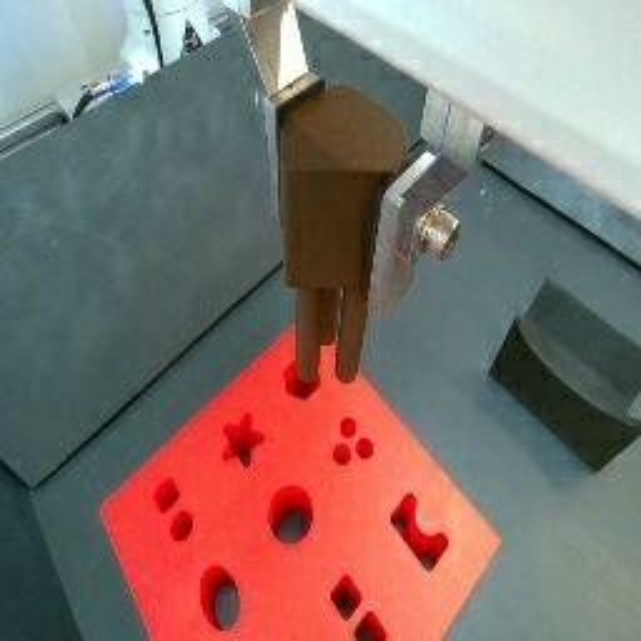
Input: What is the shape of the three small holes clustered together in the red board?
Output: Round
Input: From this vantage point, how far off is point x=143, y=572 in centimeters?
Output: 29.7 cm
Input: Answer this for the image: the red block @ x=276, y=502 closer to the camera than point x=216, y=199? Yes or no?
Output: Yes
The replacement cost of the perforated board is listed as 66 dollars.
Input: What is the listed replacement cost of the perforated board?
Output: The listed replacement cost of the perforated board is 66 dollars.
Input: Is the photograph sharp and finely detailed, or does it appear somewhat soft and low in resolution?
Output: The photograph appears somewhat soft and low in resolution.
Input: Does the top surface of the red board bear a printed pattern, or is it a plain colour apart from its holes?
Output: The top surface of the red board is a plain colour apart from its holes.
